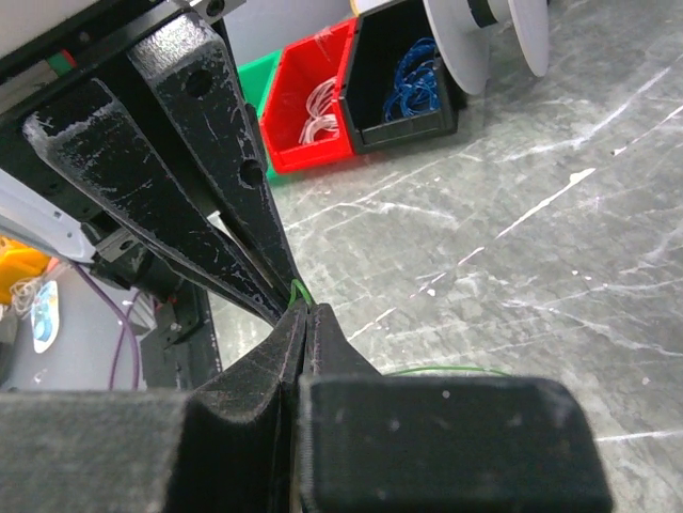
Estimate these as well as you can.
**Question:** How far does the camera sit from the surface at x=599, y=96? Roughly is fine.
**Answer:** Depth: 43 centimetres.

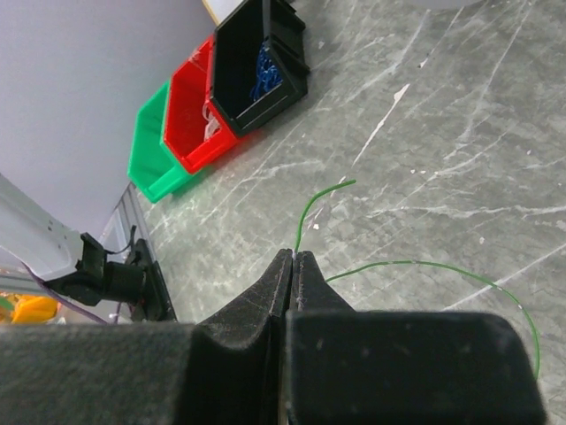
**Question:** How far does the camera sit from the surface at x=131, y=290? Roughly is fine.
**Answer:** Depth: 64 centimetres.

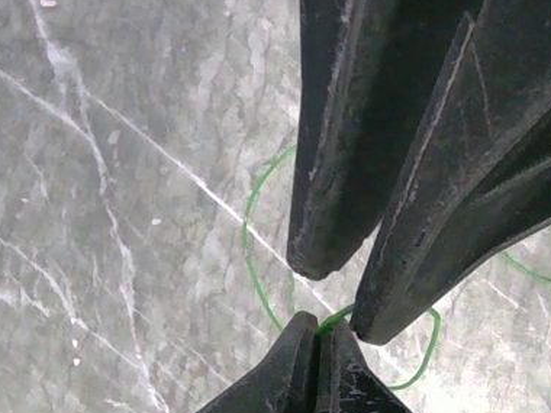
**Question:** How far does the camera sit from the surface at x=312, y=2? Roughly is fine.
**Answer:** Depth: 10 centimetres.

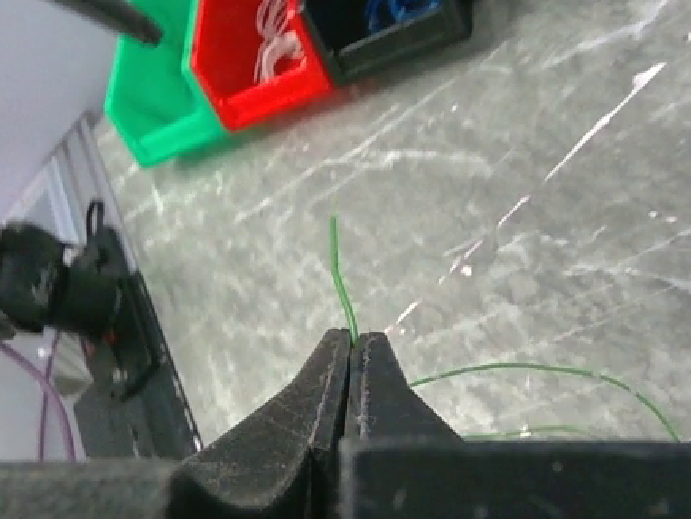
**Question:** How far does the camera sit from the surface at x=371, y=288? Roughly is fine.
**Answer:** Depth: 50 centimetres.

